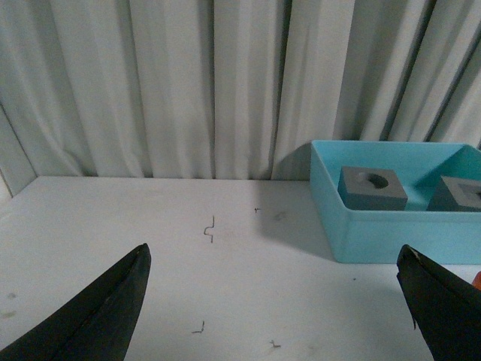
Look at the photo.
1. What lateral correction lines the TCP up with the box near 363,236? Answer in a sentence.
The side offset from the fingertips to the box near 363,236 works out to 16.2 cm to the right.
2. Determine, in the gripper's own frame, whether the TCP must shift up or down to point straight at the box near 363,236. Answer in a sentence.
In the end effector's frame, pointing straight at the box near 363,236 requires the gripper to move down.
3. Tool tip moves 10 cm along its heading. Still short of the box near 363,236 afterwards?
Yes.
